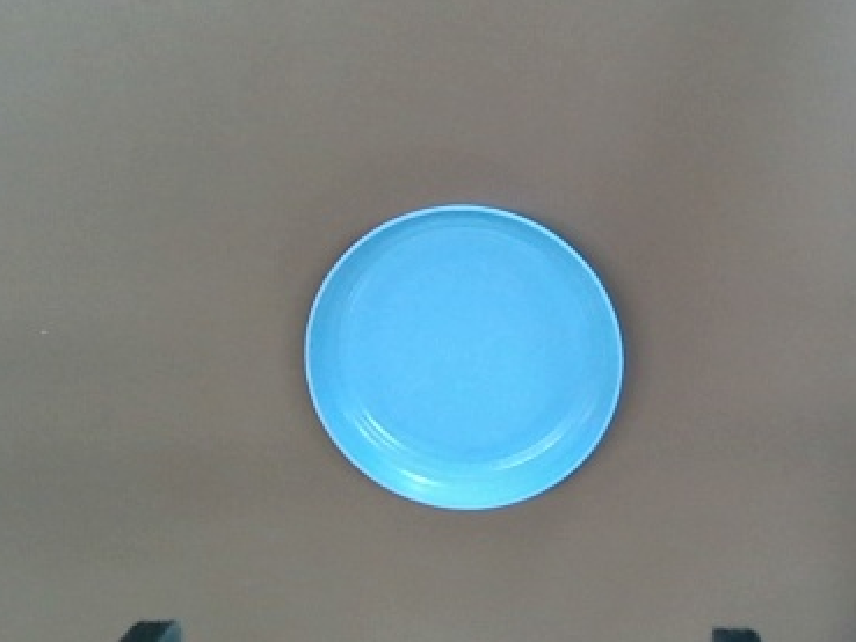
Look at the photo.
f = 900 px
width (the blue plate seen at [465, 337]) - 0.200 meters.
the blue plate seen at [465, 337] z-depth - 0.574 meters.
